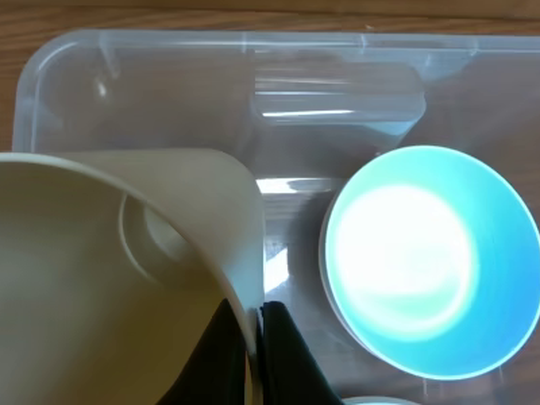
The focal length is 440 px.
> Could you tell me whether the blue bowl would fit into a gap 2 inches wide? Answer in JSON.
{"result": false}
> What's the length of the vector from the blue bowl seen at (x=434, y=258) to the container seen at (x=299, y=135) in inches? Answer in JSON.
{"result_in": 4}
